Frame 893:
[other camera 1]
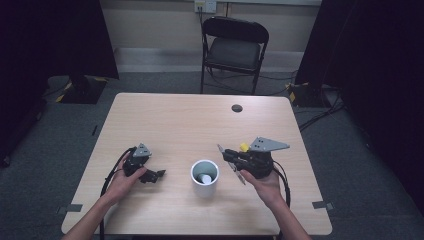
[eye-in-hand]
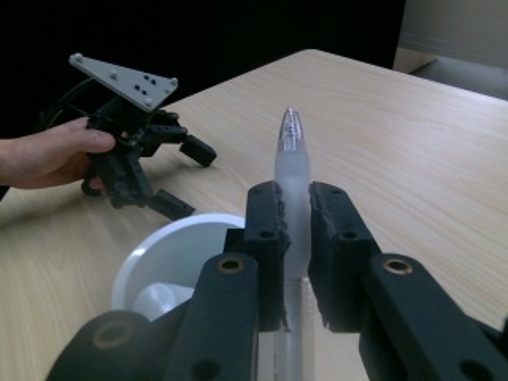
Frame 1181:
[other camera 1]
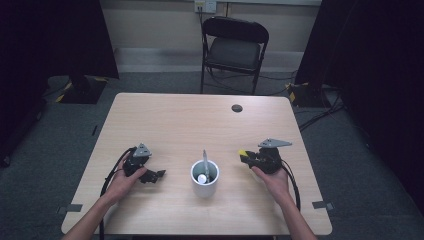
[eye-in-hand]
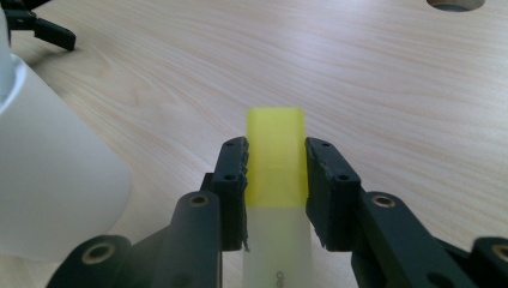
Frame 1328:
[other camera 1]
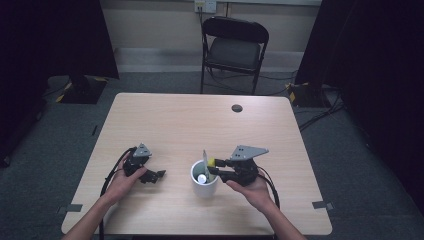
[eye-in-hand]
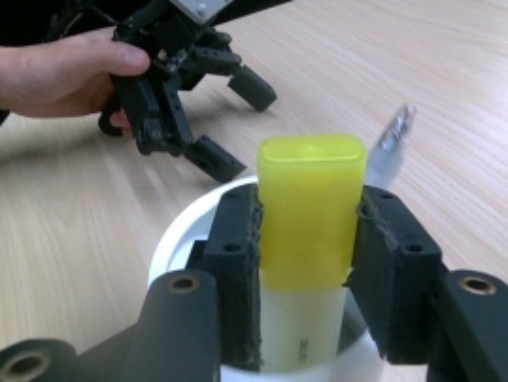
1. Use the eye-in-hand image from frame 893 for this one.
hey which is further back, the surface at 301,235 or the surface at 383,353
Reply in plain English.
The surface at 301,235 is deeper.
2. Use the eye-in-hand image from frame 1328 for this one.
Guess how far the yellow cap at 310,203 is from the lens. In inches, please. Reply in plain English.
Close to 3.7 in.
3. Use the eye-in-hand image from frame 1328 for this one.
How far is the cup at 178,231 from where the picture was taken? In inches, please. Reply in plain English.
Roughly 6.0 in from the viewpoint.
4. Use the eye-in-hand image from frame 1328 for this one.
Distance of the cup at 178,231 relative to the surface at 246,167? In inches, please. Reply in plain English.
Roughly 6.0 in in a straight line.
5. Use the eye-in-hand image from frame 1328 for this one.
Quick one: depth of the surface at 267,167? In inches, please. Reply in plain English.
3.6 in from the camera.
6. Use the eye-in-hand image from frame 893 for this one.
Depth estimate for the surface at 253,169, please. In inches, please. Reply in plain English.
Looks like 15.8 in.
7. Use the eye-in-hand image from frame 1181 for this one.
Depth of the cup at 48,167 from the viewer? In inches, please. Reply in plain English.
Depth: 4.9 in.
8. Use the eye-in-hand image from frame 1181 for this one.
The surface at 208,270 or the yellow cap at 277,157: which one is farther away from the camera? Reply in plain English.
My answer is the yellow cap at 277,157.
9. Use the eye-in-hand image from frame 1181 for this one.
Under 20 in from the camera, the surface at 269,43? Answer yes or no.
Yes
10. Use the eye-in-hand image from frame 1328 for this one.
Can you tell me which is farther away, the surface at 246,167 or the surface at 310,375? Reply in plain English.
The surface at 246,167 is more distant.
